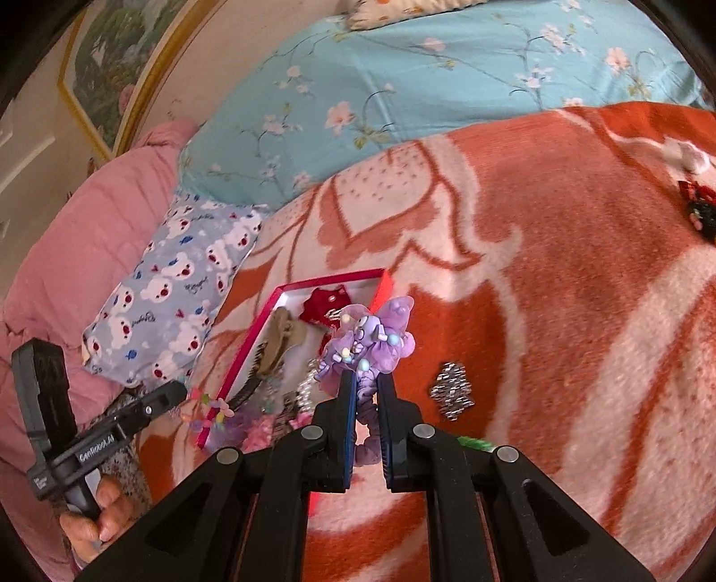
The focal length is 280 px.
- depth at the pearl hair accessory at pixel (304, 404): 28 cm
